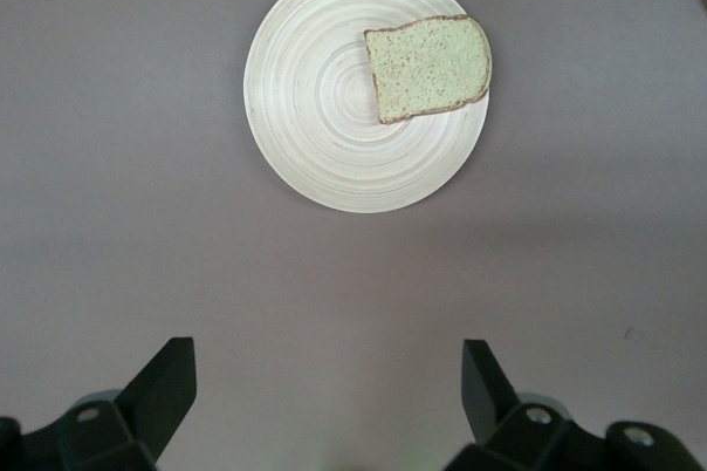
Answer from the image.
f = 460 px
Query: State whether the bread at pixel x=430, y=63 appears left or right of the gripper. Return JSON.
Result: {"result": "right"}
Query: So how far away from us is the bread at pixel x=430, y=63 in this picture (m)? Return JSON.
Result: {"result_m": 0.544}
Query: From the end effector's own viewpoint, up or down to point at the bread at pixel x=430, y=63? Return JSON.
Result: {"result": "up"}
